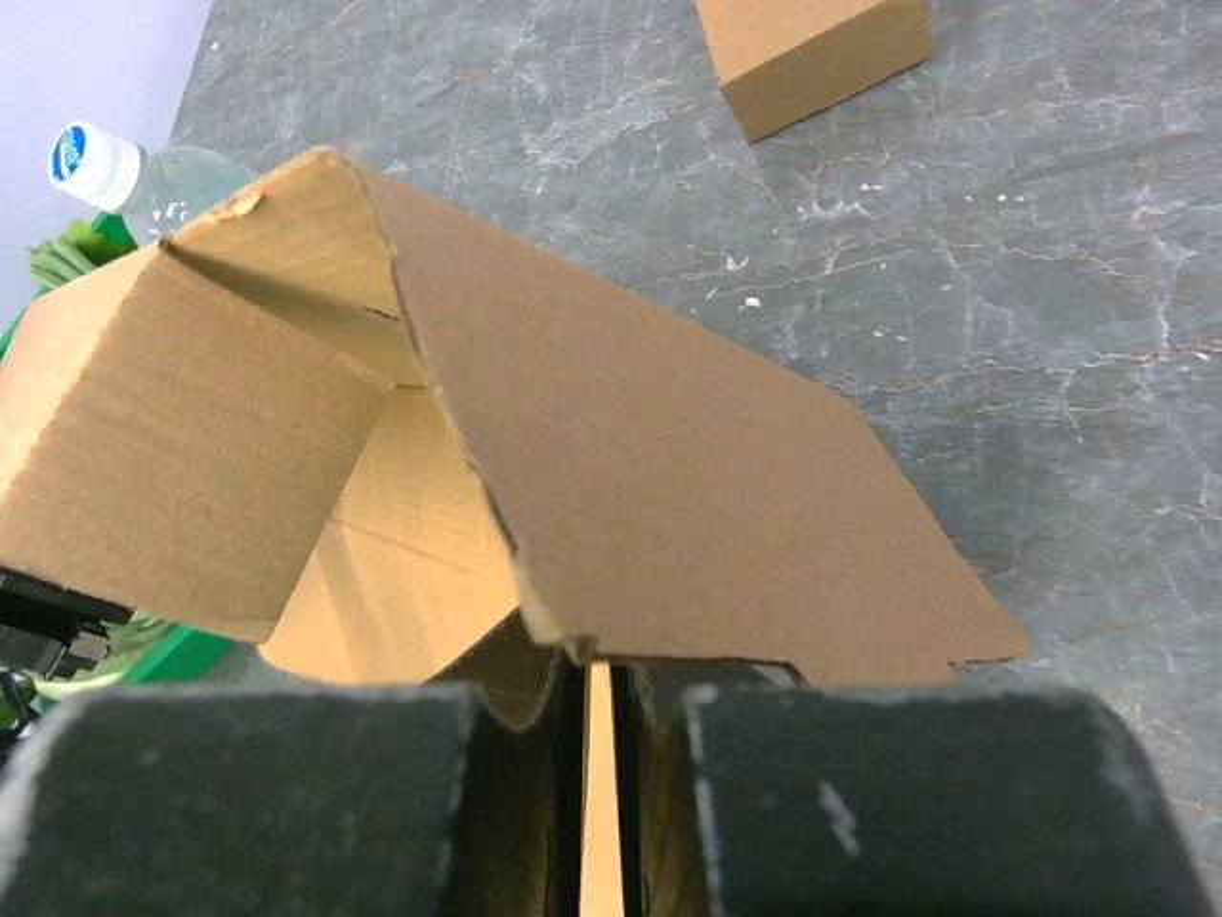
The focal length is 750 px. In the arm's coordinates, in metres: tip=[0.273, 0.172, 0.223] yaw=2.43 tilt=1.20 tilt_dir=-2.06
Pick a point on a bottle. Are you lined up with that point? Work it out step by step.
Bottle: at (159, 191)
Where the gripper would land, going straight down: (832, 605)
Error right in the image: about -0.234 m
Error up in the image: about 0.177 m
Image right, in the arm's axes = (cos(yaw), sin(yaw)) = (cos(2.43), sin(2.43)) = (-0.757, 0.653)
Image up, in the arm's axes = (-sin(yaw), cos(yaw)) = (-0.653, -0.757)
Move = error right * image right + error up * image up = -0.234 * (-0.757, 0.653) + 0.177 * (-0.653, -0.757) = (0.062, -0.287) m
Target = tip + move = (0.273, 0.172) + (0.062, -0.287) = (0.335, -0.115) m
Length of the move = sqrt(0.062^2 + (-0.287)^2) = 0.294 m
Lined up (within 0.02 m)? 0.294 >= 0.02, so no
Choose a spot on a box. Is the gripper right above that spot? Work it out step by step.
Box: at (791, 58)
Where the gripper would land, going straight down: (832, 605)
Error right in the image: about 0.015 m, ignoring height (the point only appears left of the landing spot because of the viewpoint)
Error up in the image: about 0.239 m
Image right, in the arm's axes = (cos(yaw), sin(yaw)) = (cos(2.43), sin(2.43)) = (-0.757, 0.653)
Image up, in the arm's axes = (-sin(yaw), cos(yaw)) = (-0.653, -0.757)
Move = error right * image right + error up * image up = 0.015 * (-0.757, 0.653) + 0.239 * (-0.653, -0.757) = (-0.167, -0.171) m
Target = tip + move = (0.273, 0.172) + (-0.167, -0.171) = (0.106, 0.001) m
Length of the move = sqrt((-0.167)^2 + (-0.171)^2) = 0.239 m
Lined up (within 0.02 m)? 0.239 >= 0.02, so no
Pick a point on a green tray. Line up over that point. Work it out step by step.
Green tray: at (188, 650)
Where the gripper would land, going straight down: (832, 605)
Error right in the image: about -0.390 m
Error up in the image: about -0.017 m
Image right, in the arm's axes = (cos(yaw), sin(yaw)) = (cos(2.43), sin(2.43)) = (-0.757, 0.653)
Image up, in the arm's axes = (-sin(yaw), cos(yaw)) = (-0.653, -0.757)
Move = error right * image right + error up * image up = -0.390 * (-0.757, 0.653) + (-0.017) * (-0.653, -0.757) = (0.306, -0.242) m
Target = tip + move = (0.273, 0.172) + (0.306, -0.242) = (0.579, -0.070) m
Length of the move = sqrt(0.306^2 + (-0.242)^2) = 0.390 m
Lined up to begin with (within 0.02 m)? 0.390 >= 0.02, so no
